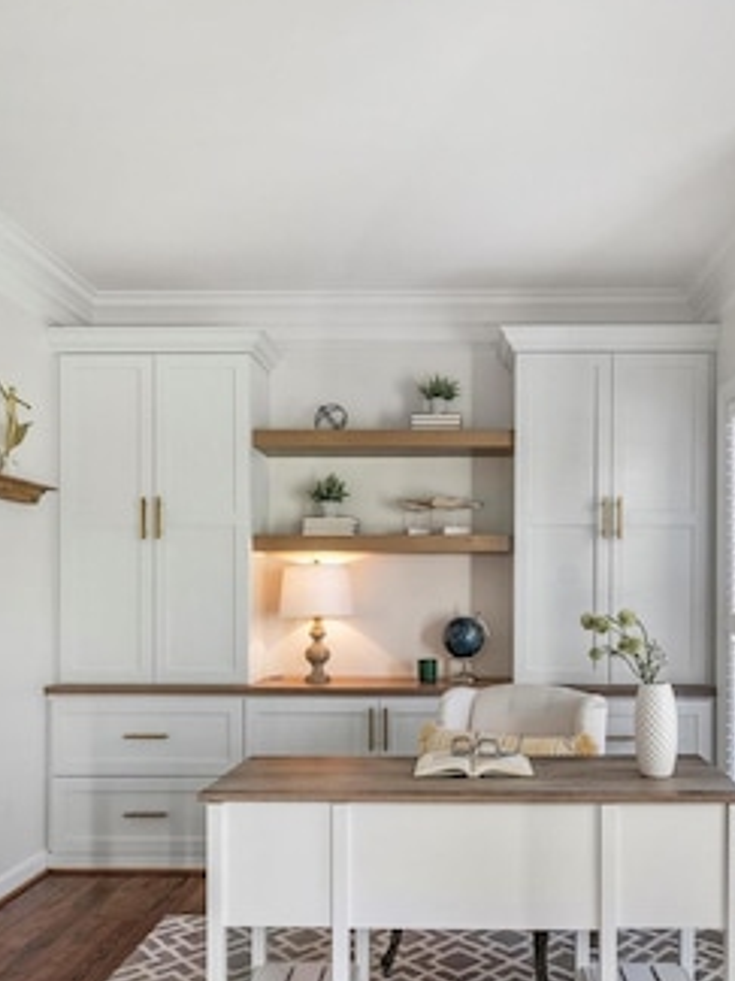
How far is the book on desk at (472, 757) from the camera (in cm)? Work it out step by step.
Edge pixels: (417, 757), (529, 760)
Real size ~ 28.6 cm
Size in pixels = sqrt((529 - 417)**2 + (760 - 757)**2) = 112 px
Focal length ~ 890 px
Distance from the camera = focal length * real size / size in pixels = 890 * 28.6 / 112 = 227.3 cm
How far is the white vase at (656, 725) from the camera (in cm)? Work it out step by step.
Edge pixels: (656, 683), (656, 779)
Real size ~ 24.2 cm
Size in pixels = 779 - 683 = 96 px
Distance from the camera = focal length * real size / size in pixels = 890 * 24.2 / 96 = 224.4 cm
